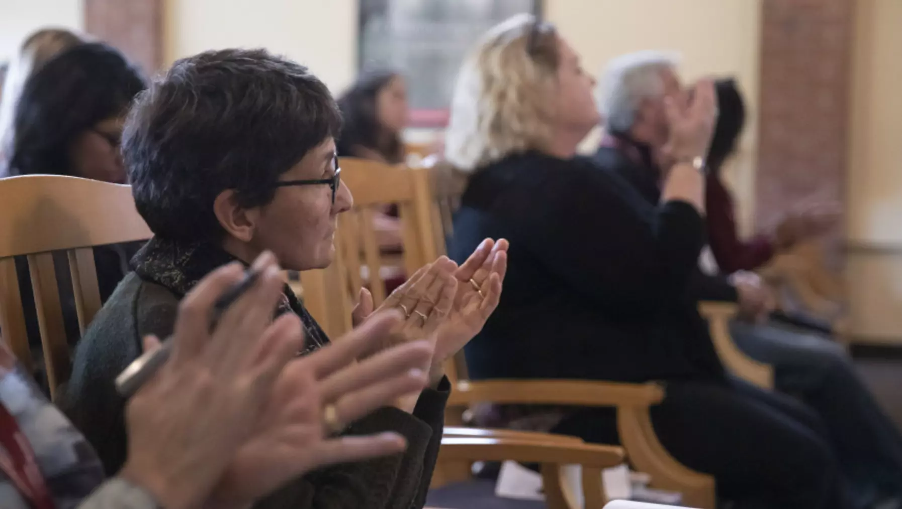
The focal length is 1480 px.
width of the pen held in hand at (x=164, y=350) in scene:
1 cm
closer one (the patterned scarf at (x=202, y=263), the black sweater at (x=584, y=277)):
the patterned scarf
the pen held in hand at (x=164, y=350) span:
15 cm
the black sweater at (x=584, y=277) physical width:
50 cm
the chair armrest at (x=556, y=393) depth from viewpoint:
228 cm
